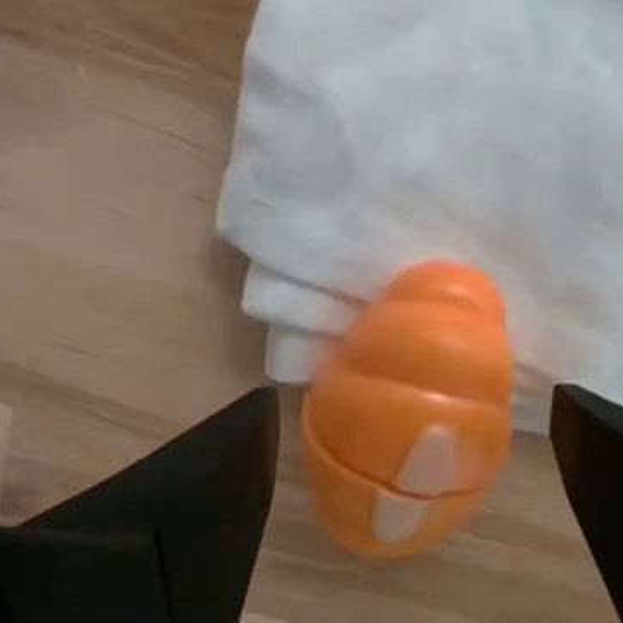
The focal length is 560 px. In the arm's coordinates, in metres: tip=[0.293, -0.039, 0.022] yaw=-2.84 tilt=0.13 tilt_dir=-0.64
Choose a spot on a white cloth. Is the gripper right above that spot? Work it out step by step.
White cloth: pixel (590, 146)
Where the gripper would land: (423, 407)
Error right in the picture ≈ 0.033 m
Error up in the picture ≈ 0.049 m
Picture right, in the arm's axes = (cos(yaw), sin(yaw)) = (cos(-2.84), sin(-2.84)) = (-0.955, -0.297)
Picture up, in the arm's axes = (-sin(yaw), cos(yaw)) = (0.297, -0.955)
Move = error right × picture right + error up × picture up = 0.033 × (-0.955, -0.297) + 0.049 × (0.297, -0.955) = (-0.017, -0.057) m
Goal = tip + move = (0.293, -0.039) + (-0.017, -0.057) = (0.276, -0.096) m
Distance to move = √((-0.017)² + (-0.057)²) = 0.059 m
Lined up (within 0.02 m)? 0.059 ≥ 0.02, so no
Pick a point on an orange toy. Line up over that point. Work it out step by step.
Orange toy: pixel (405, 424)
Where the gripper would land: (423, 407)
Error right in the picture ≈ -0.004 m
Error up in the picture ≈ -0.002 m
Picture right, in the arm's axes = (cos(yaw), sin(yaw)) = (cos(-2.84), sin(-2.84)) = (-0.955, -0.297)
Picture up, in the arm's axes = (-sin(yaw), cos(yaw)) = (0.297, -0.955)
Move = error right × picture right + error up × picture up = -0.004 × (-0.955, -0.297) + (-0.002) × (0.297, -0.955) = (0.003, 0.003) m
Goal = tip + move = (0.293, -0.039) + (0.003, 0.003) = (0.296, -0.036) m
Distance to move = √(0.003² + 0.003²) = 0.004 m
Lined up before the move (within 0.02 m)? 0.004 < 0.02, so yes
